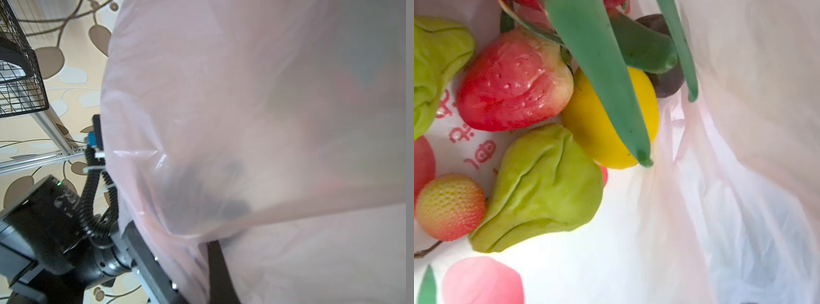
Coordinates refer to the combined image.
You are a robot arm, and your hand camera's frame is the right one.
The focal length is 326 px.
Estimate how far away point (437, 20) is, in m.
0.182
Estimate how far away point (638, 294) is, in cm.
33.3
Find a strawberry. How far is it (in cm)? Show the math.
Location: (514, 81)
Endpoints: (458, 104), (563, 61)
Apparent span = √((563 - 458)² + (104 - 61)²) = 113 px
Physical span ≈ 7.0 cm
Distance from the camera = focal length · physical span / apparent span = 326 · 7.0 / 113 = 20.2 cm
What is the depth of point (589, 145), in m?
0.228
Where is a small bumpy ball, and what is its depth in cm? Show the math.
Location: (449, 207)
Endpoints: (431, 180), (469, 232)
Apparent span = √((469 - 431)² + (232 - 180)²) = 64 px
Physical span ≈ 3.6 cm
Distance from the camera = focal length · physical span / apparent span = 326 · 3.6 / 64 = 18.3 cm
